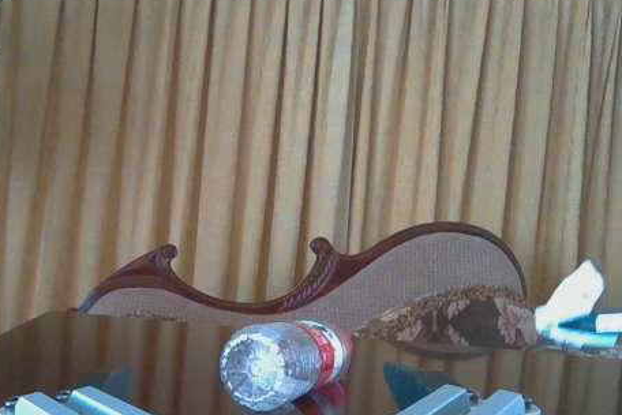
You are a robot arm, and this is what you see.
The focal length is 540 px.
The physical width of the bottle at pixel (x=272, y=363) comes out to 61 mm.
